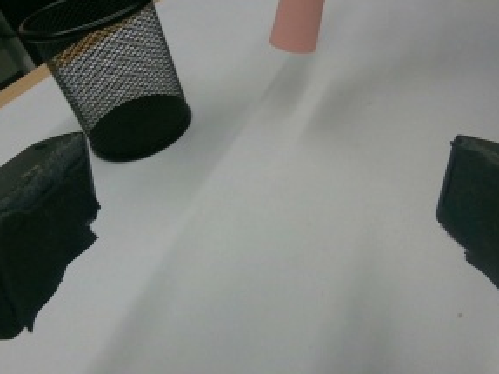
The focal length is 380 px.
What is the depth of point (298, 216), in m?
0.206
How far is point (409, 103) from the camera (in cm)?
26.4
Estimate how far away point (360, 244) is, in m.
0.186
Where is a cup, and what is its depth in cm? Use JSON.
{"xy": [94, 37], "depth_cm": 22.1}
